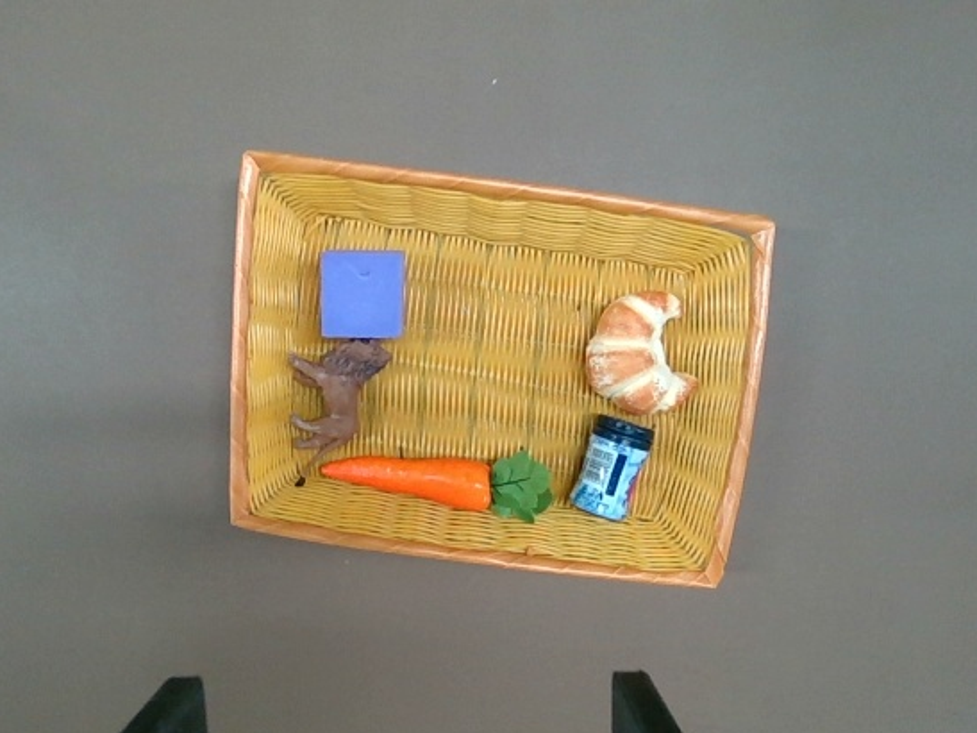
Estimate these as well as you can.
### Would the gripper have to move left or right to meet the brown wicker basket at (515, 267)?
Right

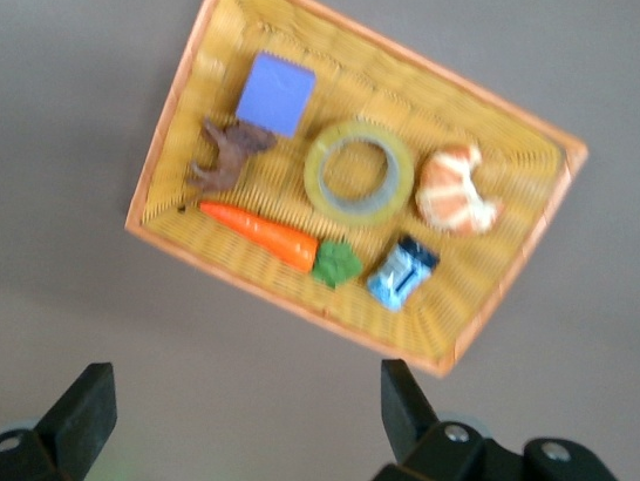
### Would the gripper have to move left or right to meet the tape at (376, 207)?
Right

